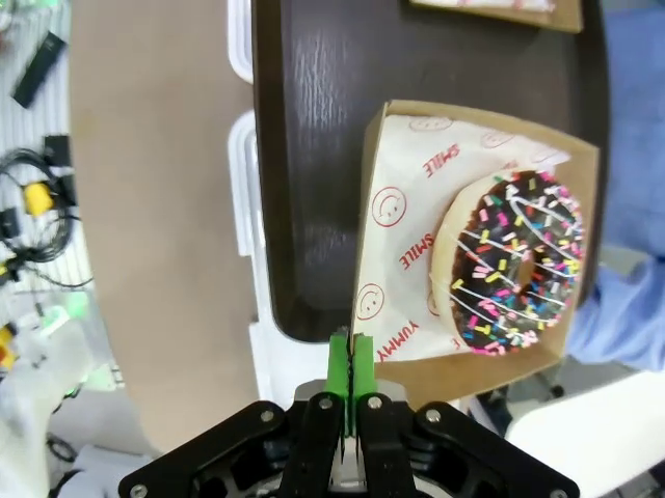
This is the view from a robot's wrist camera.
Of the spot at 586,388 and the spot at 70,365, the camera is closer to the spot at 70,365.
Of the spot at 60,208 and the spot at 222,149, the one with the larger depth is the spot at 60,208.
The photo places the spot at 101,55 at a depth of 38.8 centimetres.
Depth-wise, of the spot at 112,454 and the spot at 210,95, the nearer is the spot at 210,95.
